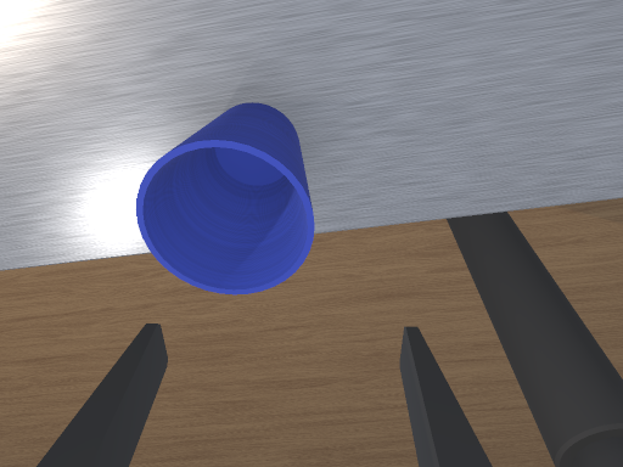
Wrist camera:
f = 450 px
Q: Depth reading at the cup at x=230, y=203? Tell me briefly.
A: Maybe 266 millimeters.
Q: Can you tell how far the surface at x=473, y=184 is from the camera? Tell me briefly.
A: 286 millimeters from the camera.
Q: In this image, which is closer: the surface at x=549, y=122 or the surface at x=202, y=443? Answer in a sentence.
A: I'd say the surface at x=549, y=122.
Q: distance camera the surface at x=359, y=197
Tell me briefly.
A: 293 millimeters from the camera.
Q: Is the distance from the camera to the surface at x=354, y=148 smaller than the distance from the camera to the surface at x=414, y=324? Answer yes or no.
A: Yes.
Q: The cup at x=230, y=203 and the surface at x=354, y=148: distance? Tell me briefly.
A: Around 82 millimeters.
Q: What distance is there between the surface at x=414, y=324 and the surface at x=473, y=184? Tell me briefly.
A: Roughly 1021 millimeters.
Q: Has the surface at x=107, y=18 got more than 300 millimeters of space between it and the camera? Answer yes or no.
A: No.
